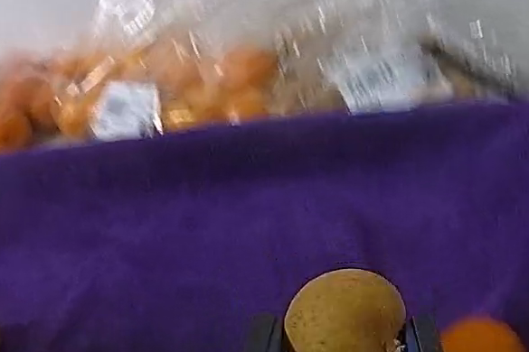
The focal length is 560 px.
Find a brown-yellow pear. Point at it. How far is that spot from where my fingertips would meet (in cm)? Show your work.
Where the fingertips would meet: at (347, 344), depth ≈ 12.9 cm
Brown-yellow pear: at (346, 329), depth ≈ 11.1 cm
Ahead = object depth - fingertip depth = 11.1 - 12.9 = -1.8 cm
Right of the fingertips ≈ 0.0 cm
Down from the fingertips ≈ -0.8 cm
Distance = √(ahead² + right² + down²) = √((-1.8)² + 0.0² + (-0.8)²) = 2.0 cm
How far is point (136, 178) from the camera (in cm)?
27.4
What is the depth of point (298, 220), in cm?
24.8
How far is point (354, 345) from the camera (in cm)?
11.0
